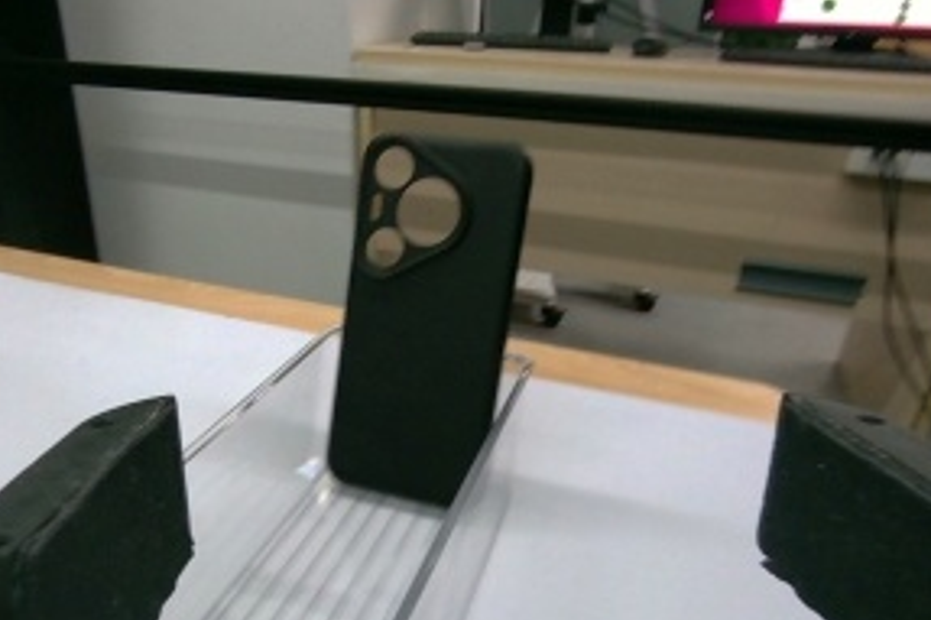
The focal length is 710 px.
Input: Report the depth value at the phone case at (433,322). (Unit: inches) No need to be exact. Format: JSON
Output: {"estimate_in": 12}
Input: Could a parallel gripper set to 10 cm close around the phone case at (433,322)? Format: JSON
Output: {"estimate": true}
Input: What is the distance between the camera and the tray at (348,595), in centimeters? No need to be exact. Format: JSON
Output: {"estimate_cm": 28}
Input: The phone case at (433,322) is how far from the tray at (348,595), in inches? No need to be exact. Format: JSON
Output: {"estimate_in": 5}
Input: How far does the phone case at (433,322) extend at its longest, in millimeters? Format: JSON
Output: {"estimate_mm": 161}
